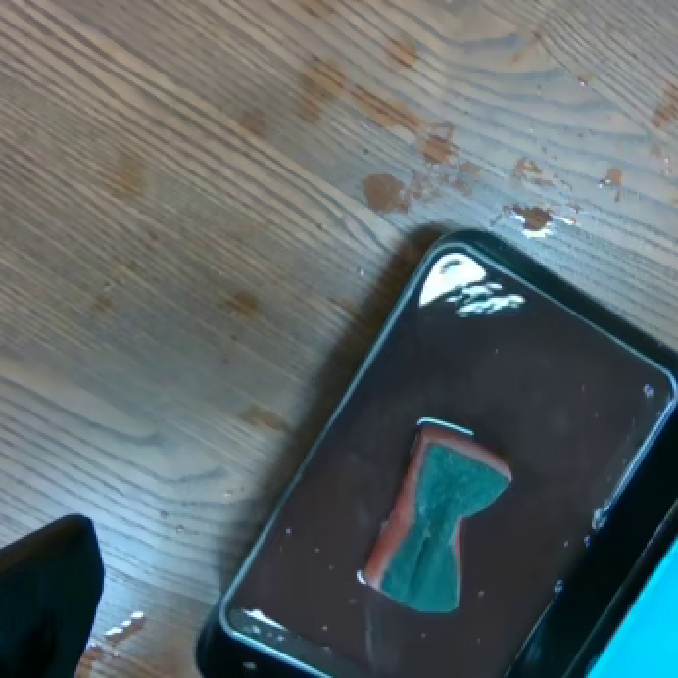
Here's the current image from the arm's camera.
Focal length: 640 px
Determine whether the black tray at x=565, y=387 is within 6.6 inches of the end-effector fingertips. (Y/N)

N

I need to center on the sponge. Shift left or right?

right

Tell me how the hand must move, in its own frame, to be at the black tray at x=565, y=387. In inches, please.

right 3.5 inches; down 4.6 inches; forward 9.5 inches

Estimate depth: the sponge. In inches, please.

13.5 inches

